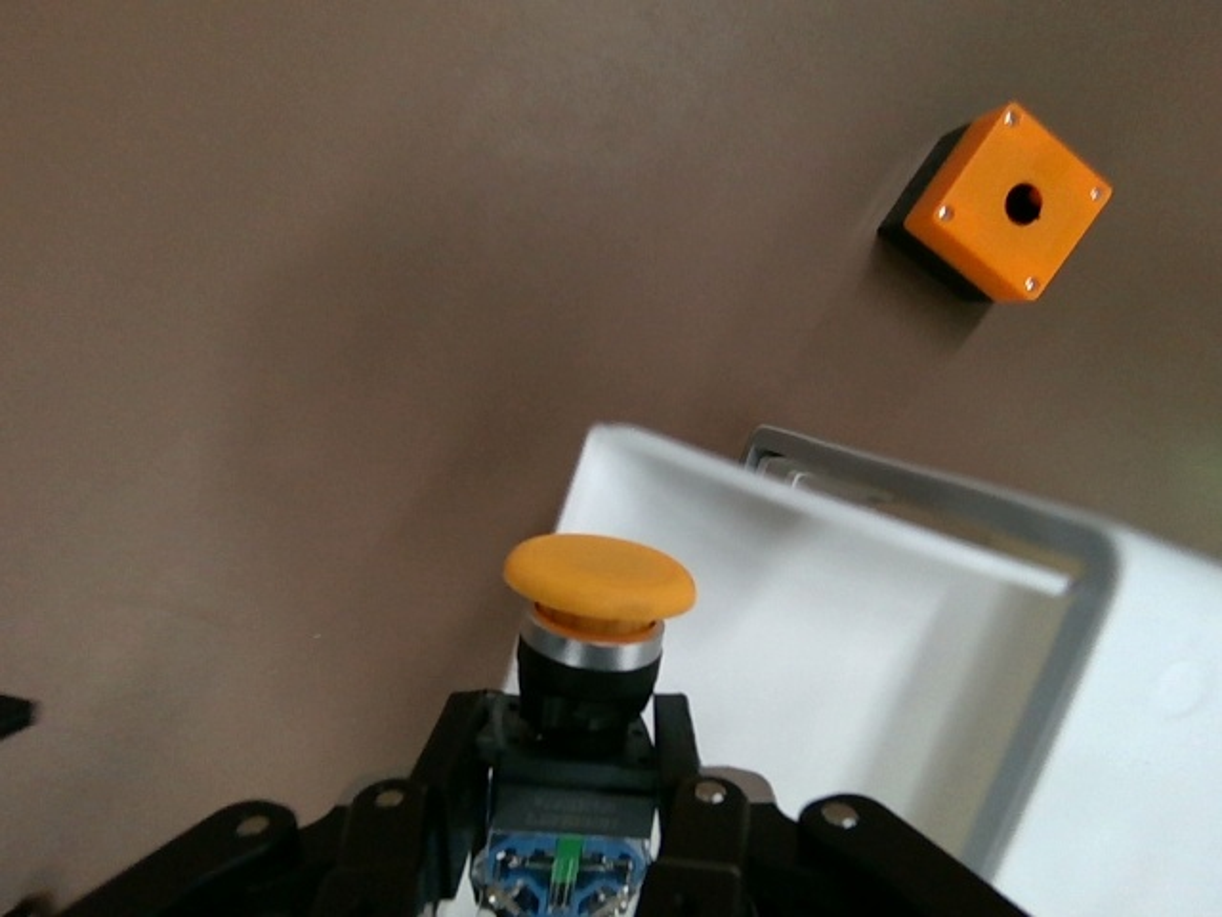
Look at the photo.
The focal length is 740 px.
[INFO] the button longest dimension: 0.040 meters
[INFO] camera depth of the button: 0.152 meters
